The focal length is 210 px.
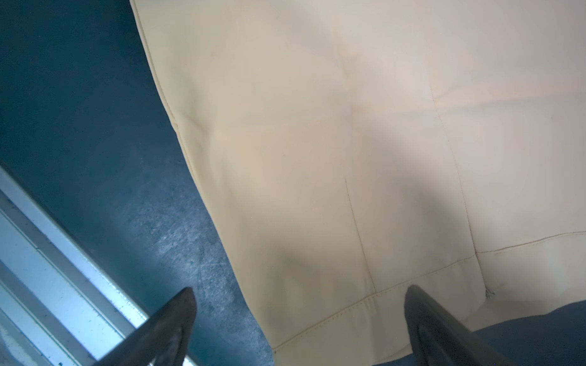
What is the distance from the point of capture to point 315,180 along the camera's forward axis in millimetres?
172

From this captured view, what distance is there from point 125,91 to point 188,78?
0.170 ft

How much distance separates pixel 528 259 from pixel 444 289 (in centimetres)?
7.6

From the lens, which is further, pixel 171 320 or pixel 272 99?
pixel 272 99

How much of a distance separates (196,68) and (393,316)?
24.5cm

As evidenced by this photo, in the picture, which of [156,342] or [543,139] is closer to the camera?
[156,342]

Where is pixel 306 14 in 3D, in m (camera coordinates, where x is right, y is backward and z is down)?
(0.012, -0.185, -0.141)

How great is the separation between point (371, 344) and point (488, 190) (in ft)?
0.497

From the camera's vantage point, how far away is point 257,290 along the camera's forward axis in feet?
0.537

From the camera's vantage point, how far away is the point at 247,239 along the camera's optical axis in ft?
0.546

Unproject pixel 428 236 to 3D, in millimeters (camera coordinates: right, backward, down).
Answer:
(110, -170, 41)

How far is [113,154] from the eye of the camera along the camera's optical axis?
0.171m

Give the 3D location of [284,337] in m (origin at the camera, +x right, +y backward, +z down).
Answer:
(-0.006, -0.161, 0.108)

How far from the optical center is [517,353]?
6.41 inches

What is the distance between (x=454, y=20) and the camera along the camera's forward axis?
188 millimetres

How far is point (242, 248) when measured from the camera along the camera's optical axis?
16.6 centimetres

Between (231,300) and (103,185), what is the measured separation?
0.129 metres

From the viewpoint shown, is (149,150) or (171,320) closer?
(171,320)

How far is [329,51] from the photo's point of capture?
18.1 centimetres

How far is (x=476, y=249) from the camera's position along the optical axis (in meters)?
0.170

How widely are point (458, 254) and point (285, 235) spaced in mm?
141
